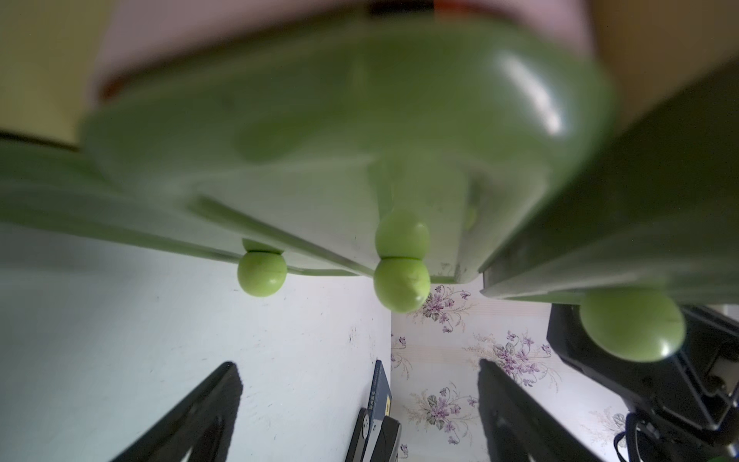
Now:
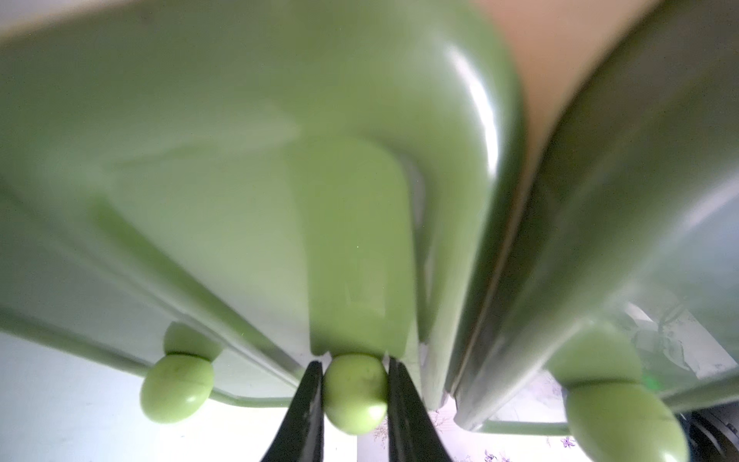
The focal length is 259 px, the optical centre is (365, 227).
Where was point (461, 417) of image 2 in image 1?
[495, 285]
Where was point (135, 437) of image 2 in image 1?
[192, 285]
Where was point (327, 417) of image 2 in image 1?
moved
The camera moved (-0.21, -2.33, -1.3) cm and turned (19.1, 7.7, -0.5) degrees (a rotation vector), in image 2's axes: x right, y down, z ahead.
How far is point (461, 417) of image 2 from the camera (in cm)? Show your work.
In image 1: (495, 285)
Lens distortion: small, but non-square pixels can throw off triangulation
Depth by eye ~ 14.1 cm
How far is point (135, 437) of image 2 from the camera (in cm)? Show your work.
In image 1: (192, 285)
Lens distortion: small, but non-square pixels can throw off triangulation
Depth by eye ~ 12.2 cm
